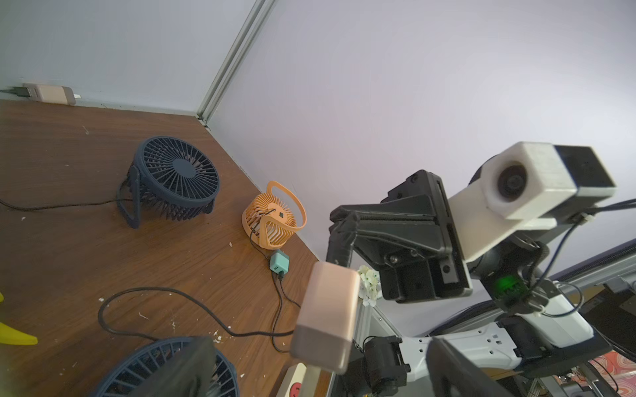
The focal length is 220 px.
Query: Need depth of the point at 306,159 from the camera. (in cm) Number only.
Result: 66.0
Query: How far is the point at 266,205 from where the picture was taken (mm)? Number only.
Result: 525
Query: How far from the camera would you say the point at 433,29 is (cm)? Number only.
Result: 48.6
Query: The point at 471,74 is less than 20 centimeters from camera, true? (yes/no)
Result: No.
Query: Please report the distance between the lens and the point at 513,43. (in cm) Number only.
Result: 45.2
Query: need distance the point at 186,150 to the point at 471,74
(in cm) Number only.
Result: 60.5
